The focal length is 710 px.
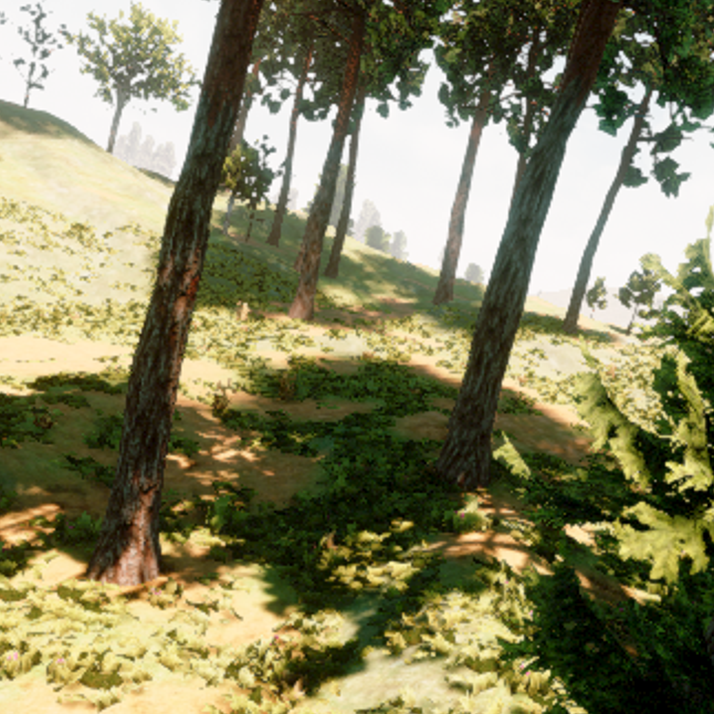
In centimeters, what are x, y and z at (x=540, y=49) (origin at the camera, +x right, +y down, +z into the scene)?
(903, -1474, 3393)

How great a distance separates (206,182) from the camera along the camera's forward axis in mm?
9099

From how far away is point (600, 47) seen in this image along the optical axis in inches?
500

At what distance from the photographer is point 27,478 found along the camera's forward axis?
12.0 meters

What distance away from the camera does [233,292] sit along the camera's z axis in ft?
113

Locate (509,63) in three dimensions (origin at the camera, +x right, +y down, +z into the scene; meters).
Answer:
(7.93, -14.82, 35.83)

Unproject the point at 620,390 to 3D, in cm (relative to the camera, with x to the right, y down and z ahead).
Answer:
(1057, 136, 2705)

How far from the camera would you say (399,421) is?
17967 mm

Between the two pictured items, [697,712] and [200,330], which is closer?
[697,712]

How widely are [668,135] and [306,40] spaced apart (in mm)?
21772

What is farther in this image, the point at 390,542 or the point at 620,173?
the point at 620,173

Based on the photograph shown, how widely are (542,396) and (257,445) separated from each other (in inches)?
530

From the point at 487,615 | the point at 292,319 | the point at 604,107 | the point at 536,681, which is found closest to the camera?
the point at 536,681

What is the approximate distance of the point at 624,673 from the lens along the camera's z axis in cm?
236

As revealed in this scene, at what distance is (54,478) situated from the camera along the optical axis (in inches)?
486

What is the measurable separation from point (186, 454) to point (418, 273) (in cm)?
4543

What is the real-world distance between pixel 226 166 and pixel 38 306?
1549cm

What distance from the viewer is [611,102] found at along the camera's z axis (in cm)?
1748

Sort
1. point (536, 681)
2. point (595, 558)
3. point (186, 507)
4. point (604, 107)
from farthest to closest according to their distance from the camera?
point (604, 107)
point (186, 507)
point (595, 558)
point (536, 681)

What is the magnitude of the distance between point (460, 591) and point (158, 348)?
4800mm

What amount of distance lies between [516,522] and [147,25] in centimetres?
5728

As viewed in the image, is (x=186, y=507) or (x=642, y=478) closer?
(x=642, y=478)

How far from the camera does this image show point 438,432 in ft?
56.9
